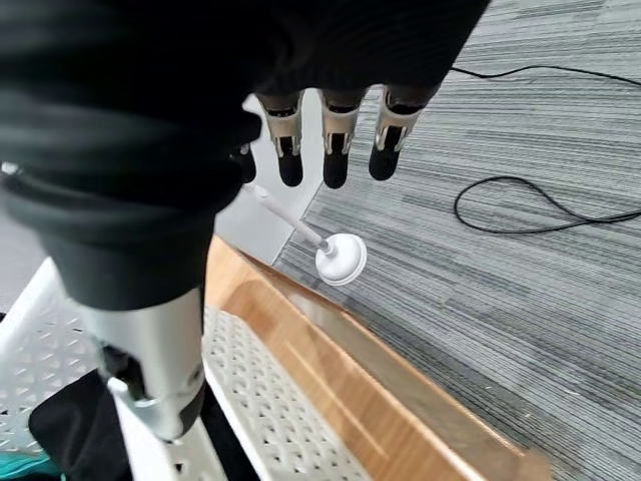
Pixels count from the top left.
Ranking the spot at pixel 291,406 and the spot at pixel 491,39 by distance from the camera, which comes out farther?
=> spot at pixel 491,39
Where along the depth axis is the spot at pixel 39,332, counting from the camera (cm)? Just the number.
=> 19.0
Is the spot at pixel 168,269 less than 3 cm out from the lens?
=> Nope.
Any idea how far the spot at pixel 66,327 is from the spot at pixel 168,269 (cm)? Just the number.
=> 18.4
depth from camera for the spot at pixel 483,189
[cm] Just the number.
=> 69.2
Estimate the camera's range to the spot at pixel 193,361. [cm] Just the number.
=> 8.6
